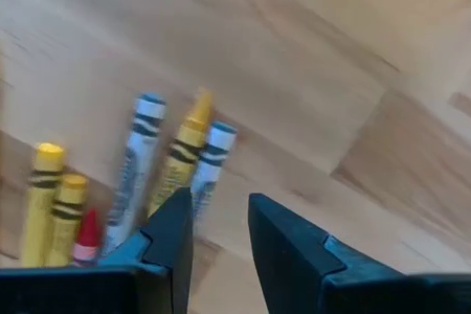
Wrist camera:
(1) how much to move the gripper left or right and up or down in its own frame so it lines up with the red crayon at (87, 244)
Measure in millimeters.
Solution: You'd move 50 mm left and 20 mm down.
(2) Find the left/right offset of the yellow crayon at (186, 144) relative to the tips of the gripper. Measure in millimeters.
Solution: From here, 14 mm left.
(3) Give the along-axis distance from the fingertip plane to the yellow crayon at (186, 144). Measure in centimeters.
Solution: Around 1.3 cm forward.
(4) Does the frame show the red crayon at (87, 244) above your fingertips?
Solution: No.
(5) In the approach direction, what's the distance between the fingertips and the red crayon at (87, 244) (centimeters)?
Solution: Still 0.7 cm.
